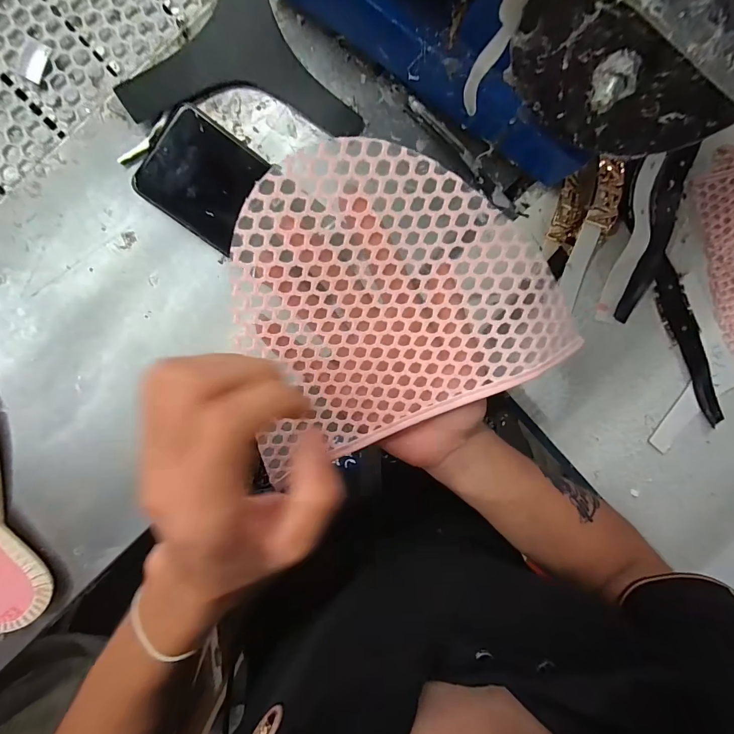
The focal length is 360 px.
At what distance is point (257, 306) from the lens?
201 mm

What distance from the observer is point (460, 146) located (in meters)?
0.296

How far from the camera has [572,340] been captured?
21.4 cm

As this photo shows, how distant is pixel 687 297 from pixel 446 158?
265 mm

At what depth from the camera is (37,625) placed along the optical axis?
0.313m

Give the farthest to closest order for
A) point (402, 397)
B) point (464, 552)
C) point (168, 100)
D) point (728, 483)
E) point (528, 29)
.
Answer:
point (728, 483) > point (464, 552) > point (168, 100) > point (402, 397) > point (528, 29)

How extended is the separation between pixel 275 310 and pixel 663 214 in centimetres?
35.9

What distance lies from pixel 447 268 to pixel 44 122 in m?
0.347

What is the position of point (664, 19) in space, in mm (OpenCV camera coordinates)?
(90, -105, 109)

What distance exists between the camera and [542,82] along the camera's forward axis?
146 mm

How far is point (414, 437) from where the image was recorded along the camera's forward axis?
23.4cm

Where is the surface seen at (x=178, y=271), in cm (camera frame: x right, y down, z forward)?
(-15.4, -7.8, 29.4)

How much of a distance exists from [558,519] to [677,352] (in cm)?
21.3

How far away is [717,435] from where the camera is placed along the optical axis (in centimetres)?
36.8

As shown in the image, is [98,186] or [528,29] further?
[98,186]

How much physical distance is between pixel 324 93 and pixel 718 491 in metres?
0.543

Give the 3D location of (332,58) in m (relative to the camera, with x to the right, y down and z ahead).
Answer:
(-0.028, -0.245, 0.286)

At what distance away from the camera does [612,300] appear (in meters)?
0.338

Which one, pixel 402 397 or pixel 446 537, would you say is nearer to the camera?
pixel 402 397

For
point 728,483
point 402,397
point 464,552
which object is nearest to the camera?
point 402,397

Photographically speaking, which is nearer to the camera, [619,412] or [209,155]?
[209,155]

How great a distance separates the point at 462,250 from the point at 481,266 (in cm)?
1.4

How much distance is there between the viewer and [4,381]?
290 mm
